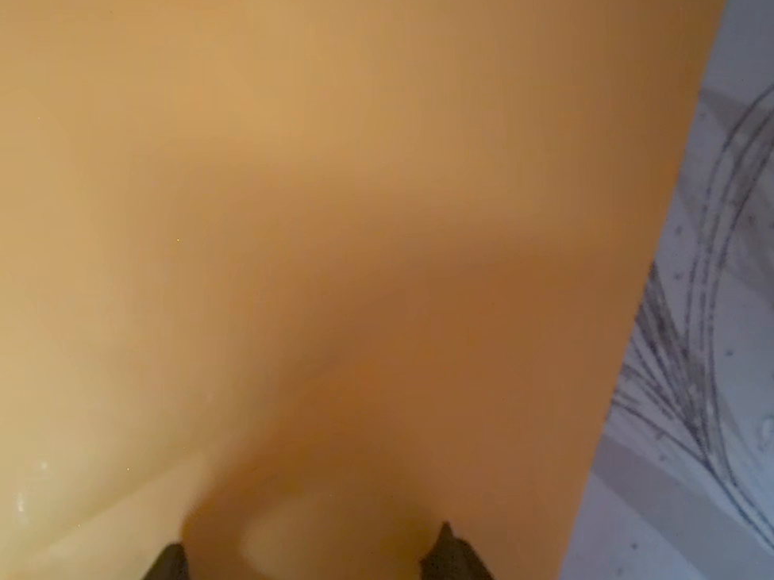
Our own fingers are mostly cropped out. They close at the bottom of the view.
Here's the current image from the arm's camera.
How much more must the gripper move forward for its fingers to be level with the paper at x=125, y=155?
1.8 centimeters.
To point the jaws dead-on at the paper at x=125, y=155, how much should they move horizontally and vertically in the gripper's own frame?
Left: 2.7 centimeters; up: 6.6 centimeters.
